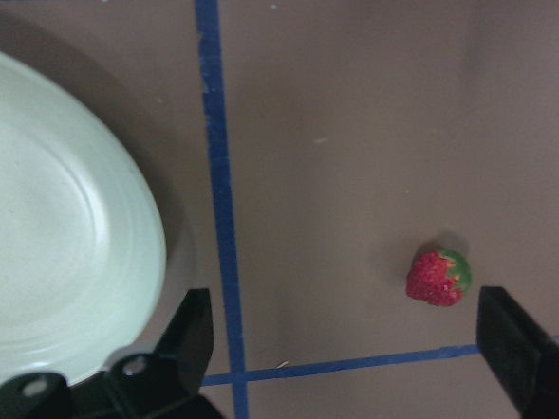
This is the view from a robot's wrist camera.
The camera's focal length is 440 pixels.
Compared with the fingertips, the plate at <83, 257> sits off to the side by 0.128 metres to the left.
Relative to the camera, the plate at <83, 257> sits at a depth of 0.223 metres.
